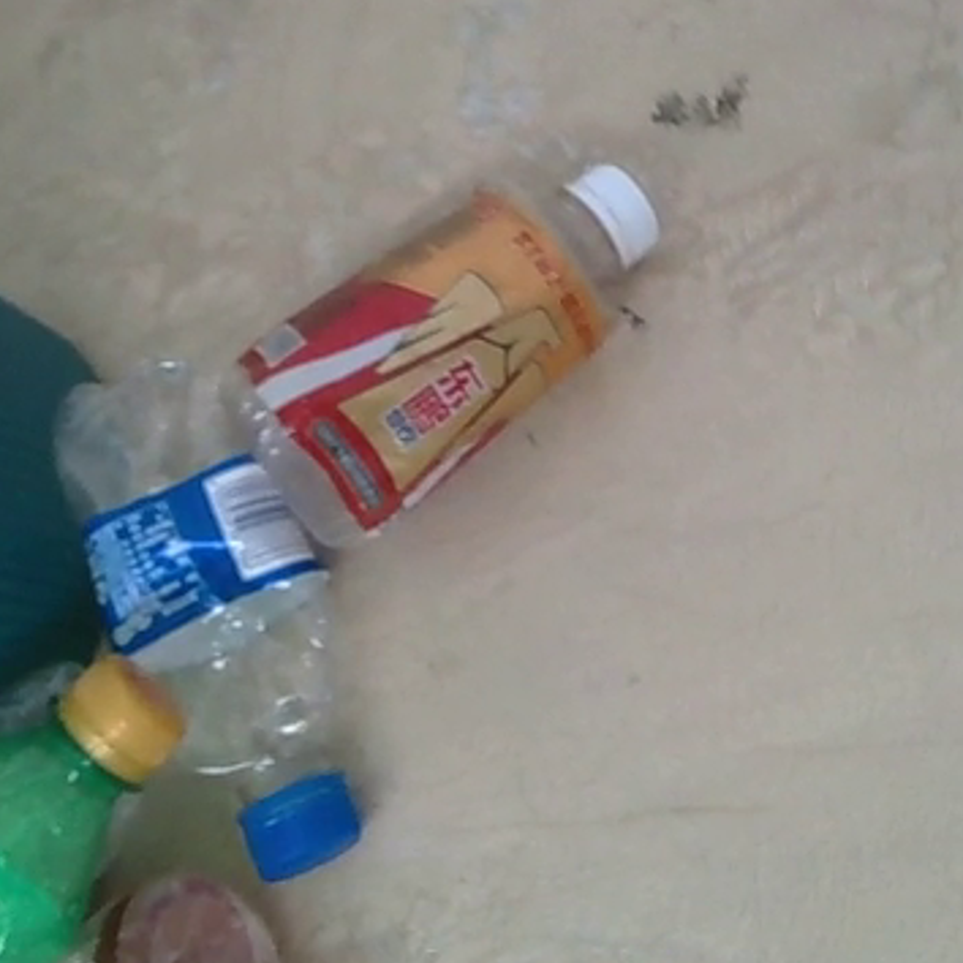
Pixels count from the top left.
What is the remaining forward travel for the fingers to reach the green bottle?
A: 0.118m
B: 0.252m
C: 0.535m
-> A
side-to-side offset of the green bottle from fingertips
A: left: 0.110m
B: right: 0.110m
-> A
